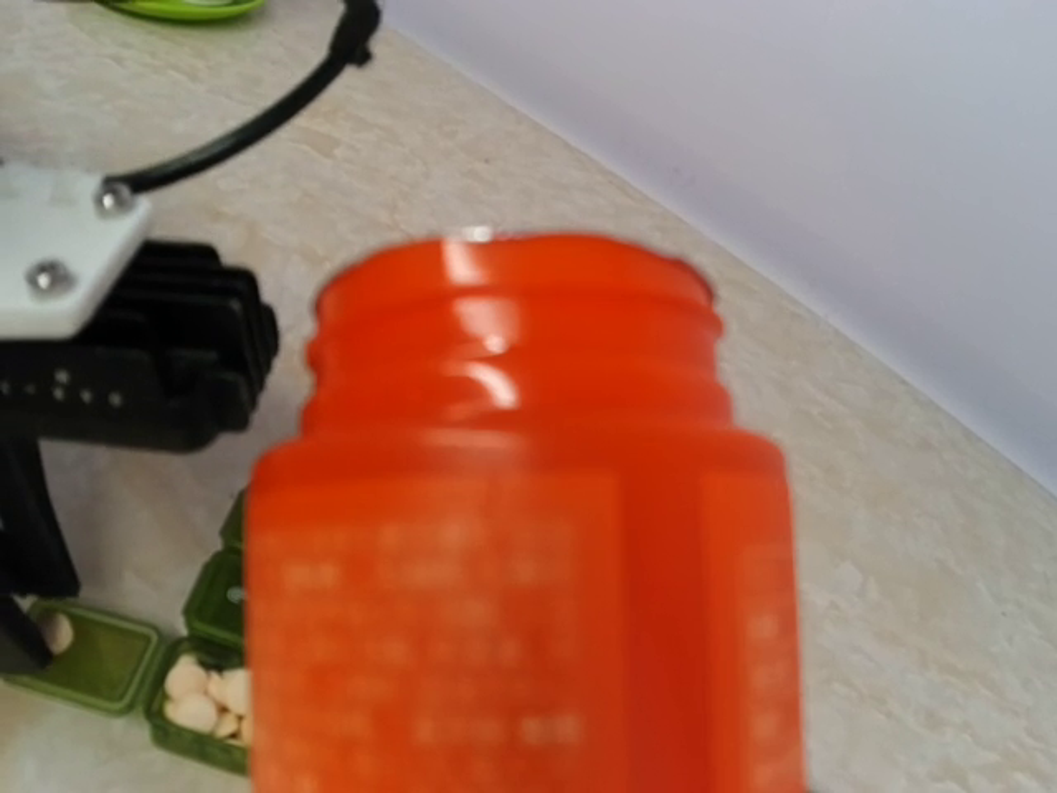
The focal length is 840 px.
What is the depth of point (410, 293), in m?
0.069
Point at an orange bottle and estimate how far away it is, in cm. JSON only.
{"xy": [522, 579], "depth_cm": 5.6}
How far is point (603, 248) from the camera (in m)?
0.069
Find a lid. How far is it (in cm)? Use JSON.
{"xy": [101, 676], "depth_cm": 20.3}
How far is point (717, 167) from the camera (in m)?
0.579
